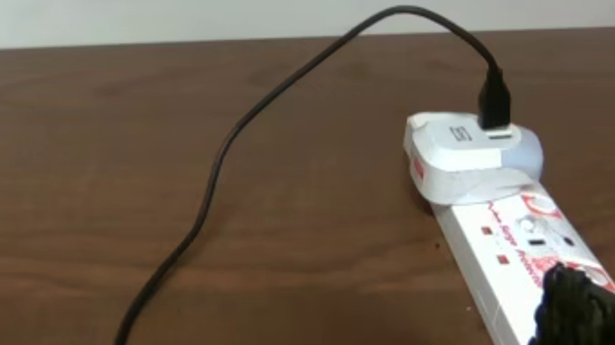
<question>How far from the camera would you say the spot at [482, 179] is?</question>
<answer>The spot at [482, 179] sits about 34.2 centimetres away.</answer>
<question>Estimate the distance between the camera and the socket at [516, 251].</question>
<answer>Approximately 32.2 centimetres.</answer>
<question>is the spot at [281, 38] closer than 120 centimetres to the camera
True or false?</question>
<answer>True</answer>
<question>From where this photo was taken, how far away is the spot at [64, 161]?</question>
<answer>About 42.1 centimetres.</answer>
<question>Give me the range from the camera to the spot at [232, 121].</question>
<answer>The depth is 47.1 centimetres.</answer>
